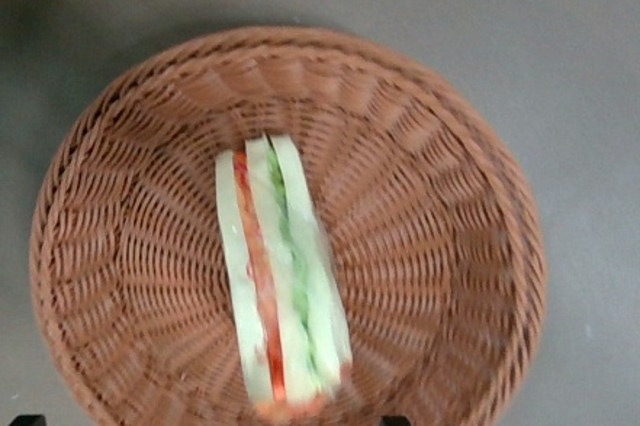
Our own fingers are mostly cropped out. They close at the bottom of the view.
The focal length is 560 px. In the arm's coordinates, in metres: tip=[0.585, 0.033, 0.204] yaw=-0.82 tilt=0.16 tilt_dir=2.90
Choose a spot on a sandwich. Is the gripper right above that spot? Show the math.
Sandwich: pixel (280, 278)
Where the gripper would land: (264, 291)
Gap right in the image ≈ 0.008 m
Gap up in the image ≈ 0.005 m
Image right, in the arm's axes = (cos(yaw), sin(yaw)) = (cos(-0.82), sin(-0.82)) = (0.682, -0.731)
Image up, in the arm's axes = (-sin(yaw), cos(yaw)) = (0.731, 0.682)
Move = gap right * image right + gap up * image up = 0.008 * (0.682, -0.731) + 0.005 * (0.731, 0.682) = (0.009, -0.002) m
Goal = tip + move = (0.585, 0.033) + (0.009, -0.002) = (0.594, 0.031) m
Distance to move = sqrt(0.009^2 + (-0.002)^2) = 0.009 m
Lined up (within 0.02 m)? 0.009 < 0.02, so yes
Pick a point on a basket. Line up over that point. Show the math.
Basket: pixel (112, 323)
Where the gripper would land: (264, 291)
Gap right in the image ≈ -0.114 m
Gap up in the image ≈ -0.055 m
Image right, in the arm's axes = (cos(yaw), sin(yaw)) = (cos(-0.82), sin(-0.82)) = (0.682, -0.731)
Image up, in the arm's axes = (-sin(yaw), cos(yaw)) = (0.731, 0.682)
Move = gap right * image right + gap up * image up = -0.114 * (0.682, -0.731) + (-0.055) * (0.731, 0.682) = (-0.118, 0.046) m
Goal = tip + move = (0.585, 0.033) + (-0.118, 0.046) = (0.467, 0.079) m
Distance to move = sqrt((-0.118)^2 + 0.046^2) = 0.127 m
Lined up before the move (within 0.02 m)? 0.127 >= 0.02, so no
